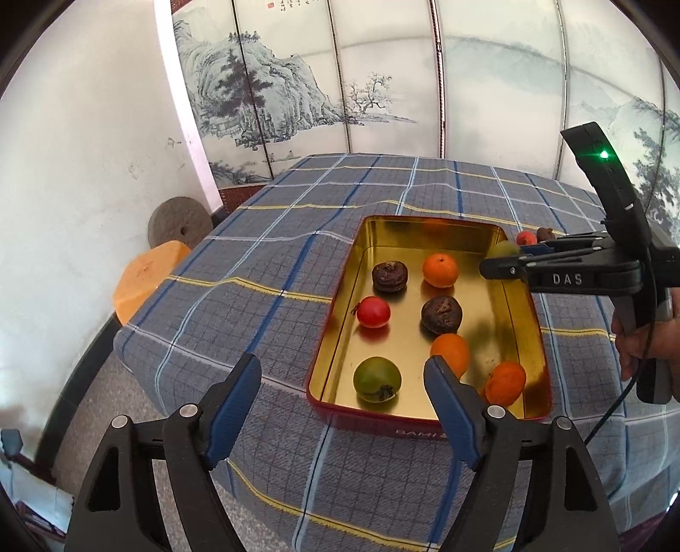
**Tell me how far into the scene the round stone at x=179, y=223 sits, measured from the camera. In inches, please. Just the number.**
53.8

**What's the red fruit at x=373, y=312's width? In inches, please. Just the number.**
1.3

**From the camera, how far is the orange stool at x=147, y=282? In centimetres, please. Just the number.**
65.7

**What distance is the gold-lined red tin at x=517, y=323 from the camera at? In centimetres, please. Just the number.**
21.6

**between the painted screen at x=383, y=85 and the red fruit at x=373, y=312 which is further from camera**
painted screen

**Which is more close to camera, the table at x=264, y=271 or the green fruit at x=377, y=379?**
green fruit

